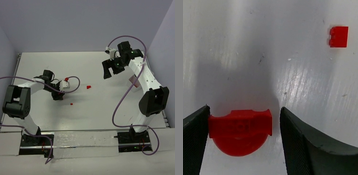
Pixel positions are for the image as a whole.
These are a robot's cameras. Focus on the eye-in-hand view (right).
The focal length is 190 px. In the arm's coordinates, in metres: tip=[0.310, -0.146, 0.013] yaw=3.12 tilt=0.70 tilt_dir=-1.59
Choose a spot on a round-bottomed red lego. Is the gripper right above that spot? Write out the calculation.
Round-bottomed red lego: pixel (240, 132)
Going straight down, the gripper lands at: (244, 110)
Gap right in the picture ~ -0.003 m
Gap up in the picture ~ -0.015 m
Picture right, in the arm's axes = (cos(yaw), sin(yaw)) = (cos(3.12), sin(3.12)) = (-1.000, 0.022)
Picture up, in the arm's axes = (-sin(yaw), cos(yaw)) = (-0.022, -1.000)
Move = gap right * picture right + gap up * picture up = -0.003 * (-1.000, 0.022) + (-0.015) * (-0.022, -1.000) = (0.003, 0.015) m
Target = tip + move = (0.310, -0.146) + (0.003, 0.015) = (0.313, -0.131) m
Length of the move = sqrt(0.003**2 + 0.015**2) = 0.015 m
Lined up (within 0.02 m)? 0.015 < 0.02, so yes
